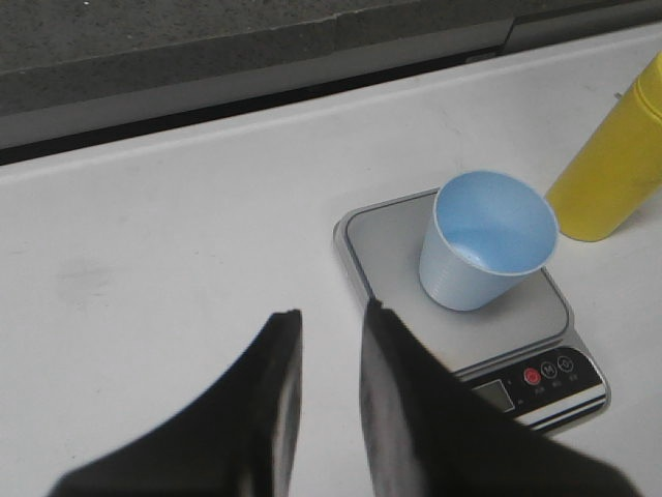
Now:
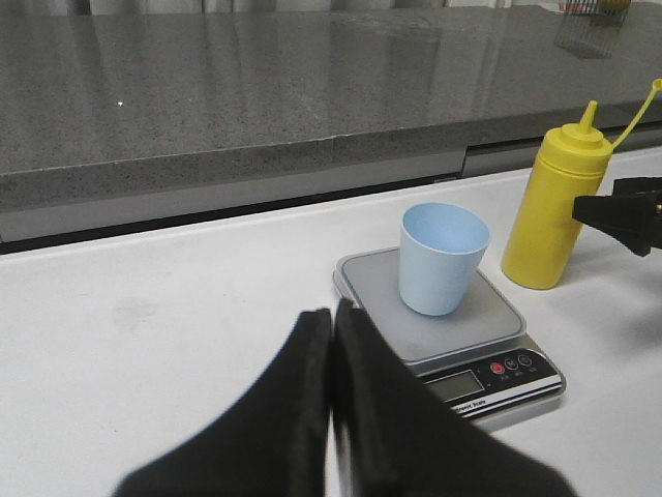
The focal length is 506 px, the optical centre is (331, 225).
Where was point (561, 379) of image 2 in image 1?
[605, 390]
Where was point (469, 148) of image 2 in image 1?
[518, 19]
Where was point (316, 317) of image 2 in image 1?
on the gripper
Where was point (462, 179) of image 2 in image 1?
[504, 57]
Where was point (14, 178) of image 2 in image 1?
out of view
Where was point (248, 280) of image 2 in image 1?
[225, 228]
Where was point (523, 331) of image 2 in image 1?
[570, 328]
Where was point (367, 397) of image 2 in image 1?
on the gripper
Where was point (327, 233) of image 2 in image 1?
[325, 151]
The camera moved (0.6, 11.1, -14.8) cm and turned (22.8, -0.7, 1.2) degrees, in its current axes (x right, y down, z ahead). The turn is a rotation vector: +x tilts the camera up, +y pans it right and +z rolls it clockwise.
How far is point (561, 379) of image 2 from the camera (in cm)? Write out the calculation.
In image 1: (605, 390)
Lens distortion: small
Without the rotation = (605, 390) rotated by (-22.8, 0.7, -1.2) degrees = (691, 657)
Disparity in y = 657 − 379 = 278 px
Pixels from centre = 657 − 225 = 432 px
Depth = (focal length × move down − pixels from centre × move ahead) ÷ disparity = (506 × 11.1 − 432 × (-14.8)) ÷ 278 = (5616.6 − (-6393.6)) ÷ 278 = 12010.2 ÷ 278 = 43.2 cm
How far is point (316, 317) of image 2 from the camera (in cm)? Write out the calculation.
In image 1: it moves with the camera, so can't triangulate
Depth by eye ≈ 11.8 cm
